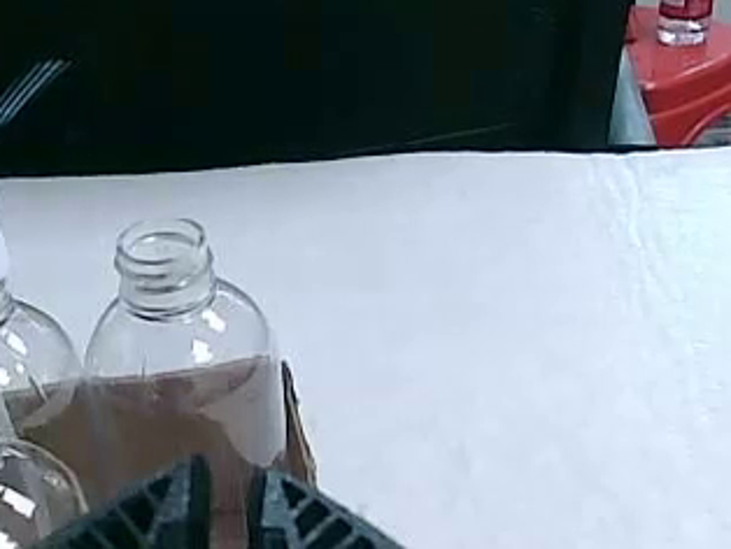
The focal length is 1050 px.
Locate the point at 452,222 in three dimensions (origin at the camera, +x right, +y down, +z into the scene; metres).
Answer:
(0.037, -0.022, 0.457)

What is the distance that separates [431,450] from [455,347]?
5.6 centimetres

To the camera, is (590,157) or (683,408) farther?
(590,157)

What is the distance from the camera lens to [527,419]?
1.144 feet

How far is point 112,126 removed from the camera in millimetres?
702

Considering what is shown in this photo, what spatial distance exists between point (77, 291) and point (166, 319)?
220 mm

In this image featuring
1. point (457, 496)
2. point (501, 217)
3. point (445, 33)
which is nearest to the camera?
point (457, 496)

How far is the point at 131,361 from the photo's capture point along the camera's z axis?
0.218m

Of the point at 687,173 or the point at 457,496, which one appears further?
the point at 687,173

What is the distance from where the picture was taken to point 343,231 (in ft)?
1.488

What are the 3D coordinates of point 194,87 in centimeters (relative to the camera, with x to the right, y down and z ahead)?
(-11.1, -12.2, 68.1)

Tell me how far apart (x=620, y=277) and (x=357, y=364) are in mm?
112

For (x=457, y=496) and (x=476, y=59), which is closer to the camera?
(x=457, y=496)

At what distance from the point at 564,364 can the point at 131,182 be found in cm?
23.5

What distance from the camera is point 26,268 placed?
1.446 feet

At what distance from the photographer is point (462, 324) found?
394mm

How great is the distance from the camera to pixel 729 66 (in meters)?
1.619

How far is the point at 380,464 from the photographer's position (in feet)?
1.091

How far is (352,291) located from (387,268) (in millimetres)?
22

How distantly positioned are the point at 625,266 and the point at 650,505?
129 millimetres

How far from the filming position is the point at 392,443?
1.119 feet

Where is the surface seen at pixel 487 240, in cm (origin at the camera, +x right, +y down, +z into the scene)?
(5.0, -1.4, 44.3)

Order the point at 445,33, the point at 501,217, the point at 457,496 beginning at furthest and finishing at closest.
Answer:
the point at 445,33
the point at 501,217
the point at 457,496
